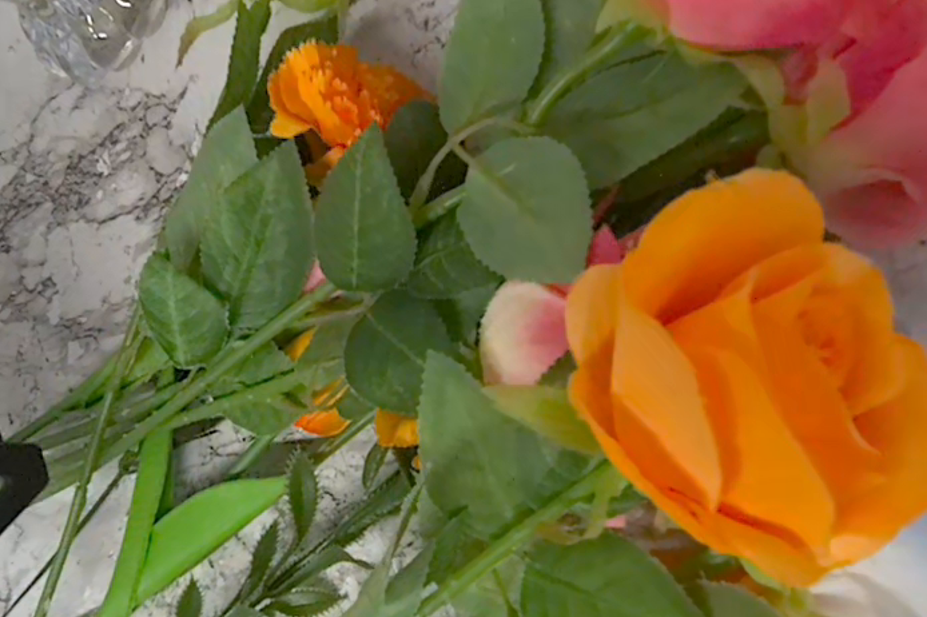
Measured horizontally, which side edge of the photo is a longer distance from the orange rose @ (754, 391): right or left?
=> Left
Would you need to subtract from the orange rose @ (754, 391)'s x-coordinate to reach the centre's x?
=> Yes
